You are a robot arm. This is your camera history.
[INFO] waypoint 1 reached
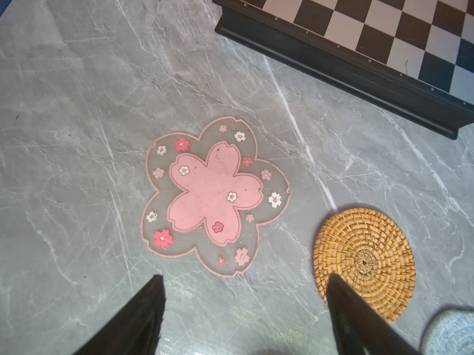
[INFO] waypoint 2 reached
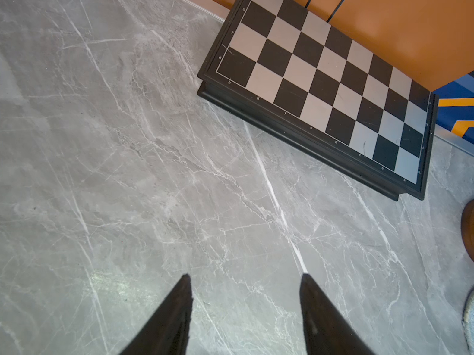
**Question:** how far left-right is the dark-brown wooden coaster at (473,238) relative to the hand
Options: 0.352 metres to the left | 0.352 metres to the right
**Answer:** 0.352 metres to the right

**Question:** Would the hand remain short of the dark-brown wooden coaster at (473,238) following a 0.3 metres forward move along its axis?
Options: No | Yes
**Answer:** No

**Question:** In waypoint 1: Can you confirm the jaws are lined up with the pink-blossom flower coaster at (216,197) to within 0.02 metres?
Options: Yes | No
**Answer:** No

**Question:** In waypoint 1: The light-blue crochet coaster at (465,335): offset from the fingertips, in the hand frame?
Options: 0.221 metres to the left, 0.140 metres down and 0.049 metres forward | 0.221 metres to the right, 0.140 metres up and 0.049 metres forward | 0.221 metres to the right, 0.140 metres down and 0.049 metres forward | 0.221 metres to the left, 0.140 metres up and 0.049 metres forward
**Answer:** 0.221 metres to the right, 0.140 metres down and 0.049 metres forward

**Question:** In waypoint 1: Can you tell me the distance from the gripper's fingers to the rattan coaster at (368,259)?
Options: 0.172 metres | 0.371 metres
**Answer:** 0.172 metres

